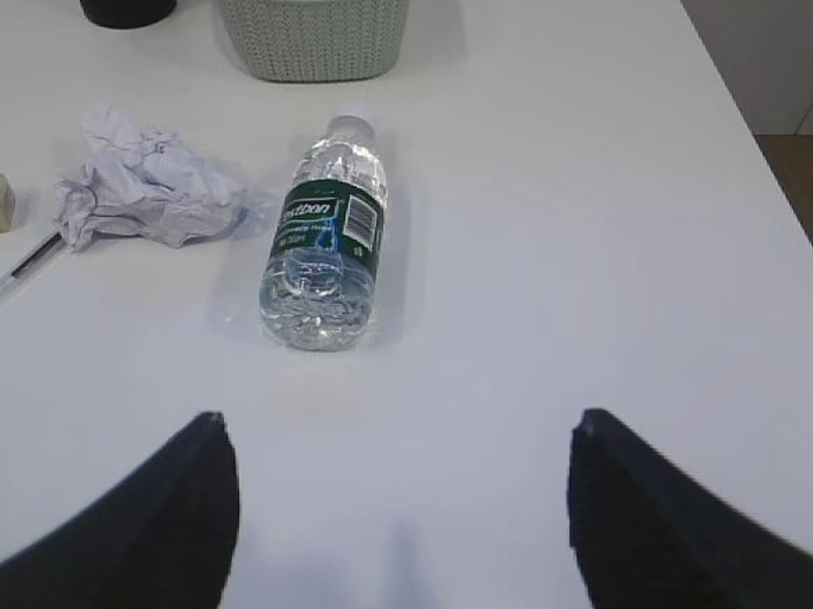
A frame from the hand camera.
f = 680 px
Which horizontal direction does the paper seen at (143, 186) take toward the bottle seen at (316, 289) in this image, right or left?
Right
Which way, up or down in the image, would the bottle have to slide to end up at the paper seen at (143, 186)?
Up
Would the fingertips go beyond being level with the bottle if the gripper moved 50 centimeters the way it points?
Yes
